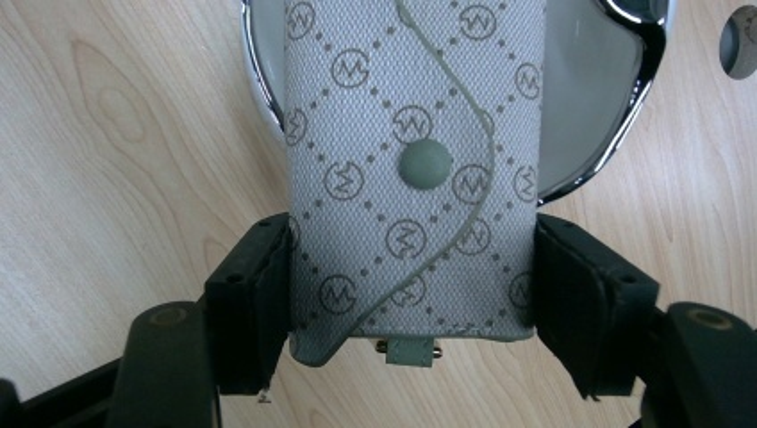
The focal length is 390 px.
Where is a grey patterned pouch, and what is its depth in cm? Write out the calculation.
Pixel: (413, 168)
Edges: (291, 182), (534, 182)
Apparent span = 534 - 291 = 243 px
Real span ~ 5.3 cm
Depth = focal length * real span / apparent span = 390 * 5.3 / 243 = 8.5 cm
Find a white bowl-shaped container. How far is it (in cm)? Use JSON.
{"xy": [625, 98], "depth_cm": 11.9}
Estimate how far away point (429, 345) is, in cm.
8.8
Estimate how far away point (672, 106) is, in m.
0.266
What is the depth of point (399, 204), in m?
0.083
